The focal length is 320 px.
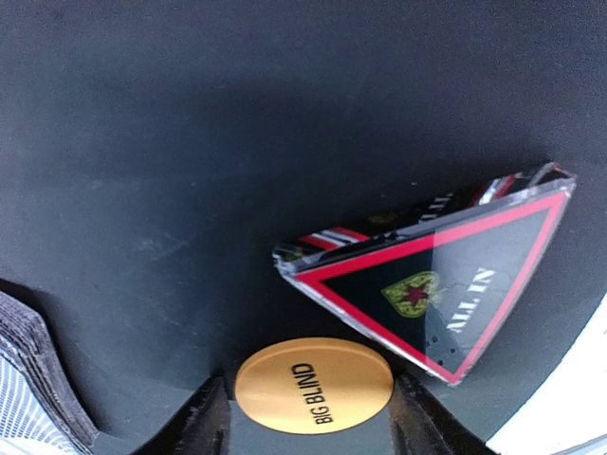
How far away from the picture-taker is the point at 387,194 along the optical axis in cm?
6.4

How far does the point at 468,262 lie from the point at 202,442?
0.228ft

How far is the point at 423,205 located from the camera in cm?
6.3

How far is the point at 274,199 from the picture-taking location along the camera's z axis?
0.06 metres

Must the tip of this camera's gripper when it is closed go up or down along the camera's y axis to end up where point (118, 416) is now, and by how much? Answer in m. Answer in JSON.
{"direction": "down", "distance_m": 0.028}

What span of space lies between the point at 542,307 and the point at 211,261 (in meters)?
0.10

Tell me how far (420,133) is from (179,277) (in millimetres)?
61

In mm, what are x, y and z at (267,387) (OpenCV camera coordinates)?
(-10, 45, 82)

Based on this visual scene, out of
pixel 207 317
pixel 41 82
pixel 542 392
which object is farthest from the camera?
pixel 542 392

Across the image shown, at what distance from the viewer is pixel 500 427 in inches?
4.49

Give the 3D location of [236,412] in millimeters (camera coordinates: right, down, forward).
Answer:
(-24, 65, 97)

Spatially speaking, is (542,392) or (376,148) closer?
(376,148)

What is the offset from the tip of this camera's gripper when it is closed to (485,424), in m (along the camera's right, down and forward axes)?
(0.079, 0.037, 0.017)

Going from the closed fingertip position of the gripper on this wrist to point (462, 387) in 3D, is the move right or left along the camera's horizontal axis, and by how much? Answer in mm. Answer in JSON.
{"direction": "right", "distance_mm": 53}

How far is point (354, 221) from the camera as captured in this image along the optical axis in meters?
0.07

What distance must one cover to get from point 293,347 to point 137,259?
4.4 centimetres

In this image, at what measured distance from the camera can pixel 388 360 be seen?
84mm

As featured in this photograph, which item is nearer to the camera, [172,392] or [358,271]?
[358,271]

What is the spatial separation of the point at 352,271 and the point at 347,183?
1.7cm

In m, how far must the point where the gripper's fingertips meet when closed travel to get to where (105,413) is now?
0.09

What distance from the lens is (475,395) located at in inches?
3.85

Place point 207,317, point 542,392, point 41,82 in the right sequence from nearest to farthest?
1. point 41,82
2. point 207,317
3. point 542,392

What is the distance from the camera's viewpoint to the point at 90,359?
3.44 inches

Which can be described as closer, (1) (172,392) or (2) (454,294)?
(2) (454,294)

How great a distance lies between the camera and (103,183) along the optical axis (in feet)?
0.20

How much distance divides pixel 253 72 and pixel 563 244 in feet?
0.29

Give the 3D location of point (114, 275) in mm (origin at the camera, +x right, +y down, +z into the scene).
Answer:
(-49, 13, 72)
